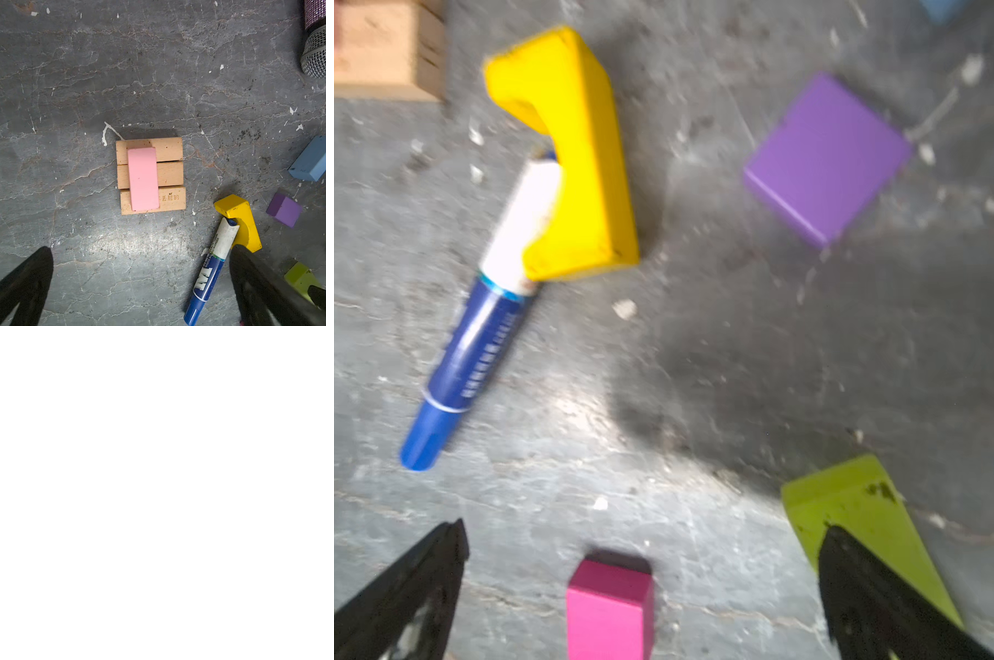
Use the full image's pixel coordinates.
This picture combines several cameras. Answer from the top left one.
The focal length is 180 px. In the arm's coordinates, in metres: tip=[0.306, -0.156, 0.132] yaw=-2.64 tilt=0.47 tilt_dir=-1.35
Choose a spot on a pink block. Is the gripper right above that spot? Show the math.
Pink block: pixel (142, 180)
Going straight down, the gripper lands at: (126, 203)
Offset right in the image ~ 0.016 m
Offset up in the image ~ 0.025 m
Image right, in the arm's axes = (cos(yaw), sin(yaw)) = (cos(-2.64), sin(-2.64)) = (-0.877, -0.481)
Image up, in the arm's axes = (-sin(yaw), cos(yaw)) = (0.481, -0.877)
Move = offset right * image right + offset up * image up = 0.016 * (-0.877, -0.481) + 0.025 * (0.481, -0.877) = (-0.002, -0.030) m
New position = tip + move = (0.306, -0.156) + (-0.002, -0.030) = (0.304, -0.186) m
Distance to move = sqrt((-0.002)**2 + (-0.030)**2) = 0.030 m
Lined up (within 0.02 m)? 0.030 >= 0.02, so no
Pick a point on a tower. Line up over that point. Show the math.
Tower: pixel (169, 171)
Going straight down, the gripper lands at: (126, 203)
Offset right in the image ~ 0.050 m
Offset up in the image ~ 0.031 m
Image right, in the arm's axes = (cos(yaw), sin(yaw)) = (cos(-2.64), sin(-2.64)) = (-0.877, -0.481)
Image up, in the arm's axes = (-sin(yaw), cos(yaw)) = (0.481, -0.877)
Move = offset right * image right + offset up * image up = 0.050 * (-0.877, -0.481) + 0.031 * (0.481, -0.877) = (-0.029, -0.051) m
New position = tip + move = (0.306, -0.156) + (-0.029, -0.051) = (0.277, -0.207) m
Distance to move = sqrt((-0.029)**2 + (-0.051)**2) = 0.059 m
Lined up before the move (within 0.02 m)? 0.059 >= 0.02, so no
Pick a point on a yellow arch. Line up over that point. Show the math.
Yellow arch: pixel (240, 220)
Going straight down, the gripper lands at: (126, 203)
Offset right in the image ~ 0.133 m
Offset up in the image ~ -0.023 m
Image right, in the arm's axes = (cos(yaw), sin(yaw)) = (cos(-2.64), sin(-2.64)) = (-0.877, -0.481)
Image up, in the arm's axes = (-sin(yaw), cos(yaw)) = (0.481, -0.877)
Move = offset right * image right + offset up * image up = 0.133 * (-0.877, -0.481) + (-0.023) * (0.481, -0.877) = (-0.128, -0.044) m
New position = tip + move = (0.306, -0.156) + (-0.128, -0.044) = (0.178, -0.200) m
Distance to move = sqrt((-0.128)**2 + (-0.044)**2) = 0.135 m
Lined up before the move (within 0.02 m)? 0.135 >= 0.02, so no
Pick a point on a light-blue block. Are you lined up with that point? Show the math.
Light-blue block: pixel (318, 156)
Going straight down, the gripper lands at: (126, 203)
Offset right in the image ~ 0.234 m
Offset up in the image ~ 0.046 m
Image right, in the arm's axes = (cos(yaw), sin(yaw)) = (cos(-2.64), sin(-2.64)) = (-0.877, -0.481)
Image up, in the arm's axes = (-sin(yaw), cos(yaw)) = (0.481, -0.877)
Move = offset right * image right + offset up * image up = 0.234 * (-0.877, -0.481) + 0.046 * (0.481, -0.877) = (-0.183, -0.153) m
New position = tip + move = (0.306, -0.156) + (-0.183, -0.153) = (0.123, -0.309) m
Distance to move = sqrt((-0.183)**2 + (-0.153)**2) = 0.239 m
Lined up (within 0.02 m)? 0.239 >= 0.02, so no
